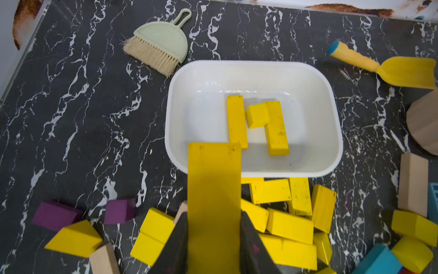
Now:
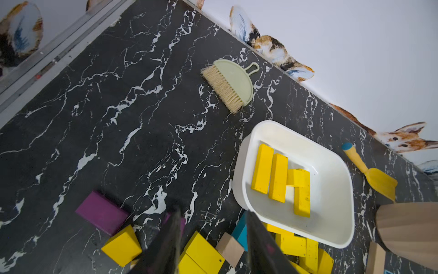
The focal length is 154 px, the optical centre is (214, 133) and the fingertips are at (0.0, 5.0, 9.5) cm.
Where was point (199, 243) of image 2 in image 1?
[152, 219]
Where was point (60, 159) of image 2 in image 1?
[16, 184]
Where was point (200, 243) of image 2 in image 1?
[152, 219]
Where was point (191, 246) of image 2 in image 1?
[144, 224]
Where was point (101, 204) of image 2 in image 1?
[52, 210]
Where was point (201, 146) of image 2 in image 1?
[141, 124]
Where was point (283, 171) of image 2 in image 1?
[238, 114]
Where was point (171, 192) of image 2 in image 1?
[119, 179]
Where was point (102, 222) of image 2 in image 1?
[56, 225]
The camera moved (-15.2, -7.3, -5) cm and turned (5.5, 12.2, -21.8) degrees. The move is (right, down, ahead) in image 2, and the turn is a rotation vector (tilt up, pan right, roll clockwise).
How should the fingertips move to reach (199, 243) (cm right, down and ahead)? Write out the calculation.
In image 1: (152, 219)
Lens distortion: small
Without the rotation = (152, 219) rotated by (-5.5, -12.2, 21.8) degrees = (66, 211)
Parallax in x = 66 − 199 = -133 px
Pixels from centre = 66 − 214 = -148 px
Depth = (focal length × move right − pixels from centre × move ahead) ÷ parallax = (154 × (-15.2) − (-148) × (-5)) ÷ (-133) = (-2340.8 − 740) ÷ (-133) = -3080.8 ÷ (-133) = 23.2 cm
Right of the camera ≈ -2.2 cm
Down from the camera ≈ 15.6 cm
Offset = (right, down, depth) − fingertips = (-2.2, 15.6, 23.2) − (0.0, 5.0, 9.5) = (-2.2, 10.6, 13.7) cm
Would the fingertips close on that exact spot? no
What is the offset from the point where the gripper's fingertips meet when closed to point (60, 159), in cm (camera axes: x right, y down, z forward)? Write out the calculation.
In image 1: (16, 184)
Lens distortion: small
Without the rotation = (16, 184) rotated by (-5.5, -12.2, 21.8) degrees = (-124, 105)
Parallax in x = -124 − 60 = -184 px
Pixels from centre = -124 − 214 = -338 px
Depth = (focal length × move right − pixels from centre × move ahead) ÷ parallax = (154 × (-15.2) − (-338) × (-5)) ÷ (-184) = (-2340.8 − 1690) ÷ (-184) = -4030.8 ÷ (-184) = 21.9 cm
Right of the camera ≈ -22.0 cm
Down from the camera ≈ 3.5 cm
Offset = (right, down, depth) − fingertips = (-22.0, 3.5, 21.9) − (0.0, 5.0, 9.5) = (-22.0, -1.5, 12.4) cm
Would the fingertips close on that exact spot? no
